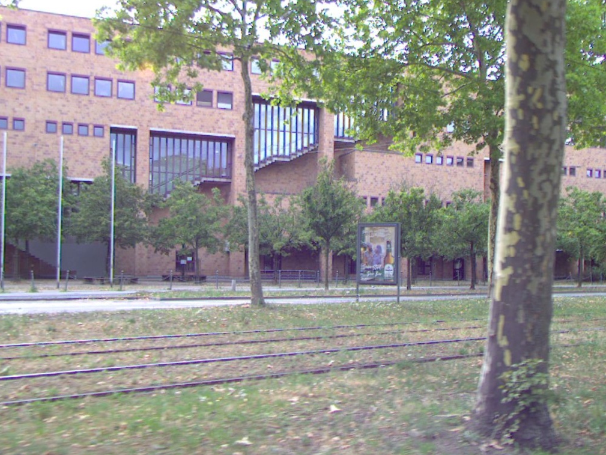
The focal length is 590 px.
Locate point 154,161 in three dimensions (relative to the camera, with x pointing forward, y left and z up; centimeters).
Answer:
(5393, 1350, 575)

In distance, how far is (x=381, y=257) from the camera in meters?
19.3

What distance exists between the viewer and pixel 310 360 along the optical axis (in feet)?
27.2

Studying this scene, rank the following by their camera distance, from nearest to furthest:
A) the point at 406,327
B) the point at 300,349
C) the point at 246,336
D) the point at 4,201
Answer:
the point at 300,349 < the point at 246,336 < the point at 406,327 < the point at 4,201

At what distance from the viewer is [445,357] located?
8513 mm

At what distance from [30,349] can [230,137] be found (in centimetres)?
4565

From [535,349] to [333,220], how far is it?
28860mm

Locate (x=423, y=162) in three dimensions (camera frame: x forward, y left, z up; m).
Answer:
(59.27, -11.92, 6.18)

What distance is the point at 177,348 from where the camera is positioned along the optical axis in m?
9.29

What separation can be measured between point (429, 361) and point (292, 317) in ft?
20.4

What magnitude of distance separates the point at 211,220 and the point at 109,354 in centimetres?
3050

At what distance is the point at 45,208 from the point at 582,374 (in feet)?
121

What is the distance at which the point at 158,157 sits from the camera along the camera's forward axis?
5399 cm

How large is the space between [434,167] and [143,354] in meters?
54.1

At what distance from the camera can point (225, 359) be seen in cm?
827

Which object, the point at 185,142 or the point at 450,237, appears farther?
the point at 185,142

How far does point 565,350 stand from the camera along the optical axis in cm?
886

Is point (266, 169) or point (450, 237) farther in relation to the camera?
point (266, 169)

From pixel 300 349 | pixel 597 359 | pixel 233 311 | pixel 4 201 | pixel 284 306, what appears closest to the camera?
pixel 597 359

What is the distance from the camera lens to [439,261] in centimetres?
6345

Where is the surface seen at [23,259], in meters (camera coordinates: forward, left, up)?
(49.59, 23.69, -2.67)

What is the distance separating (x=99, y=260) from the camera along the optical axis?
153ft

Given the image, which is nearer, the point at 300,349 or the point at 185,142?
the point at 300,349
